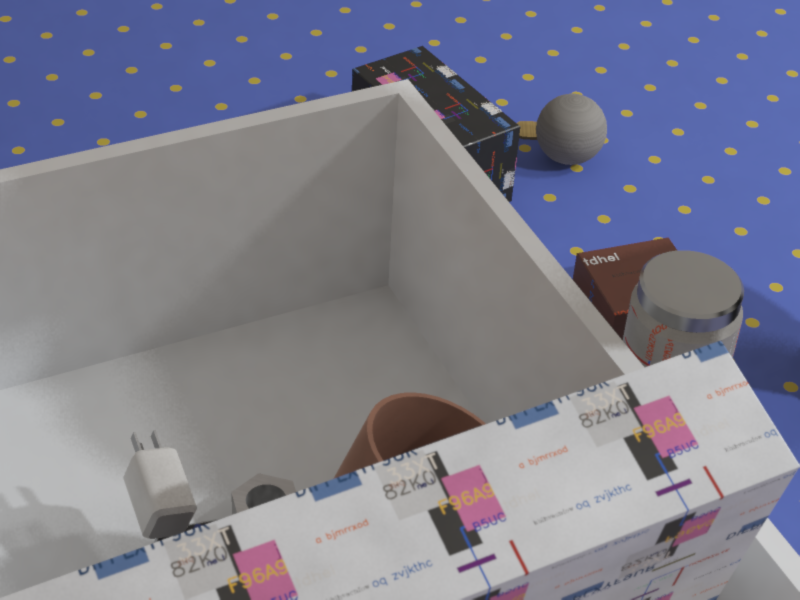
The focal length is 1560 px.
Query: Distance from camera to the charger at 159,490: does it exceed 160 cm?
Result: no
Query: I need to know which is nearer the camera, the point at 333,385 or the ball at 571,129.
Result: the point at 333,385
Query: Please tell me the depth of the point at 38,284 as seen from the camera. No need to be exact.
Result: 99 cm
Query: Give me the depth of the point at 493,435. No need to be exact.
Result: 59 cm
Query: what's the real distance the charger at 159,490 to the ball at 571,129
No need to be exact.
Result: 49 cm
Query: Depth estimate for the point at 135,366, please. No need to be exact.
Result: 106 cm
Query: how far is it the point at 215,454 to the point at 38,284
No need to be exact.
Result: 16 cm
